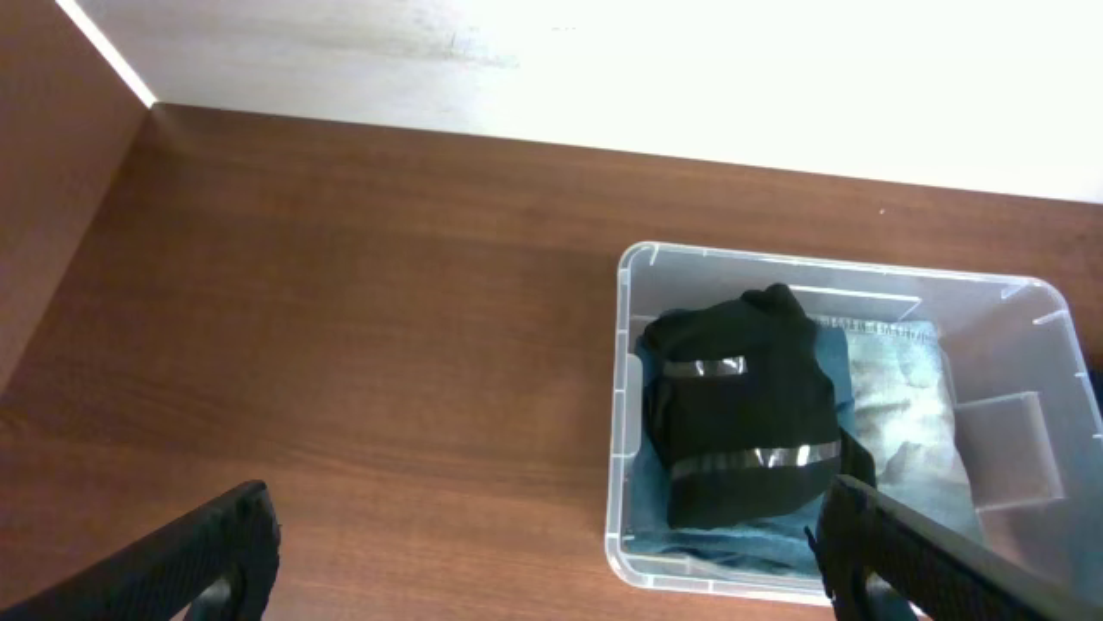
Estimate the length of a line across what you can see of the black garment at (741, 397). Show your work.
True size: about 17.4 cm
Endpoints: (714, 305), (777, 515)
Apparent size = sqrt((777 - 714)^2 + (515 - 305)^2) = 219 px
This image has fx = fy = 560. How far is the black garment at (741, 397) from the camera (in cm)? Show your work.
Distance from the camera = focal length * true size / apparent size = 560 * 17.4 / 219 = 44.5 cm
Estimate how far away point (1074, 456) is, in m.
0.45
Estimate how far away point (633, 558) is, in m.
0.40
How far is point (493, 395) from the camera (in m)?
0.58
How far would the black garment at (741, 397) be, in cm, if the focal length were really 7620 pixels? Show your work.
Distance from the camera = focal length * true size / apparent size = 7620 * 17.4 / 219 = 605.4 cm
